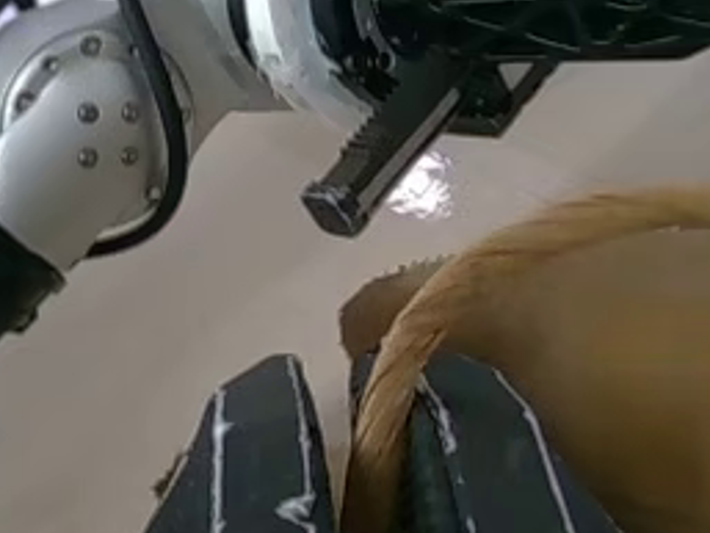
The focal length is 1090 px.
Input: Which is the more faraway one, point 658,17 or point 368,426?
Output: Point 658,17
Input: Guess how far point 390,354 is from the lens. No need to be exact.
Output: About 0.08 m
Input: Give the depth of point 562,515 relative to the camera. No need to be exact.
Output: About 0.07 m
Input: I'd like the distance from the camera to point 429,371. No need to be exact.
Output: About 0.08 m
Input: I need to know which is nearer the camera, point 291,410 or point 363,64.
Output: Point 291,410
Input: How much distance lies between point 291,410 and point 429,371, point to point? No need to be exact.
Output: About 0.01 m
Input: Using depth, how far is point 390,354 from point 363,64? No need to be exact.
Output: About 0.17 m
